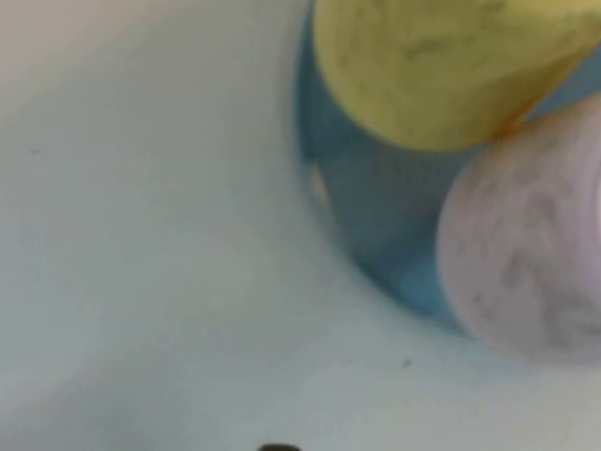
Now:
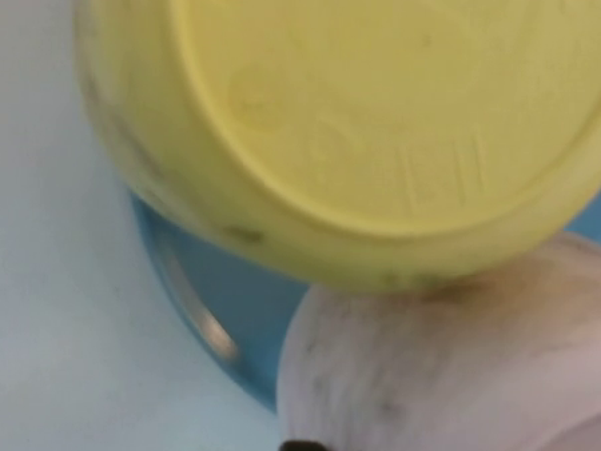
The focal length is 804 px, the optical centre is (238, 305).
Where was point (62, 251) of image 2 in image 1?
[231, 190]
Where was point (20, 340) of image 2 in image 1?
[197, 258]
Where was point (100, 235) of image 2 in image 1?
[260, 178]
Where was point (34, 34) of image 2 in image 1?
[219, 34]
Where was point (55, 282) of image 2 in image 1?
[225, 213]
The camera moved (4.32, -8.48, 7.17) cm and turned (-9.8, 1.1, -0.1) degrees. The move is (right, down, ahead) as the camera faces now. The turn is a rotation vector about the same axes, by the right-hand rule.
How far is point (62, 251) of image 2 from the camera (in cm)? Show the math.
Same point in image 1: (231, 190)
Lens distortion: small
Corrected for the turn = (231, 190) rotated by (9.8, -1.1, 0.1) degrees = (215, 45)
Parallax in y = 45 − 251 = -206 px
Pixels from centre = 45 − 305 = -260 px
Depth = (focal length × move down − pixels from centre × move ahead) ÷ parallax = (804 × (-8.48) − (-260) × 7.17) ÷ (-206) = (-6817.92 − (-1864.2)) ÷ (-206) = -4953.72 ÷ (-206) = 24.0 cm
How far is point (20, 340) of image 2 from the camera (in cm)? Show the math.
Same point in image 1: (197, 258)
Lens distortion: small
Corrected for the turn = (197, 258) rotated by (9.8, -1.1, 0.1) degrees = (180, 117)
Parallax in y = 117 − 340 = -223 px
Pixels from centre = 117 − 305 = -188 px
Depth = (focal length × move down − pixels from centre × move ahead) ÷ parallax = (804 × (-8.48) − (-188) × 7.17) ÷ (-223) = (-6817.92 − (-1347.96)) ÷ (-223) = -5469.96 ÷ (-223) = 24.5 cm
